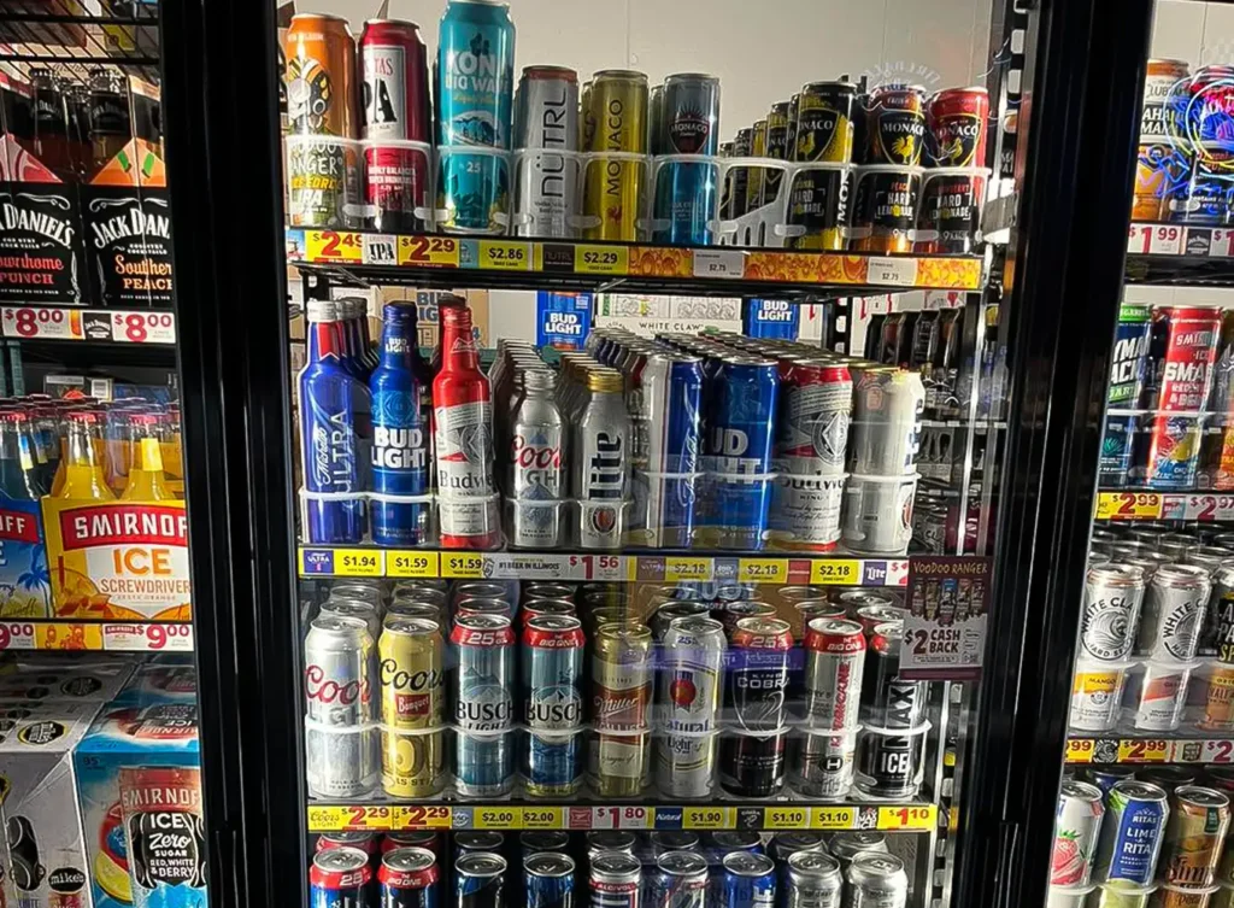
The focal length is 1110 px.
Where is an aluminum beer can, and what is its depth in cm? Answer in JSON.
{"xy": [688, 707], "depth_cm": 114.8}
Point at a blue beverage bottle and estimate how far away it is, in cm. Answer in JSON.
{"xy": [399, 432], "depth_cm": 107.4}
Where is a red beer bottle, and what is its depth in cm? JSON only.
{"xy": [463, 437], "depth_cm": 107.1}
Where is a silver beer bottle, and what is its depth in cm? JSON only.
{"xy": [601, 462], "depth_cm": 109.6}
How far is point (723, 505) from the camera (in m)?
1.121
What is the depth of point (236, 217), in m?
0.958
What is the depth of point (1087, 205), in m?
1.005
